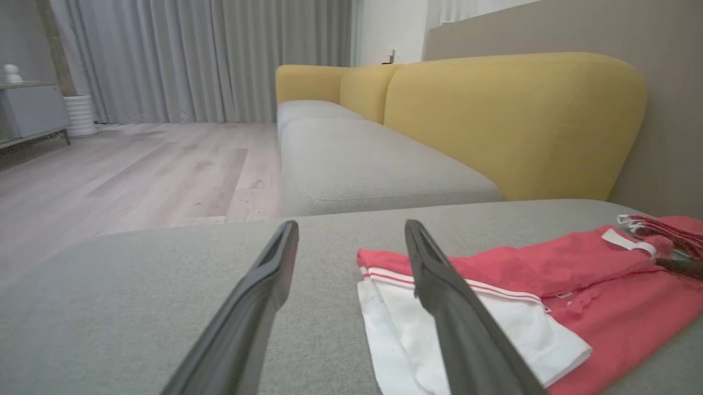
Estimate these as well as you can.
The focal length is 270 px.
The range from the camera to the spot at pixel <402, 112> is 1.38 metres.
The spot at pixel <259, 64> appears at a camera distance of 3.13 metres.
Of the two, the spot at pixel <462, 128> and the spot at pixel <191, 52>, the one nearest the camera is the spot at pixel <462, 128>.
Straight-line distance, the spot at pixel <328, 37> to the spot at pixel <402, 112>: 2.47 metres.
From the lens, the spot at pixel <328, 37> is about 3.19 metres away.
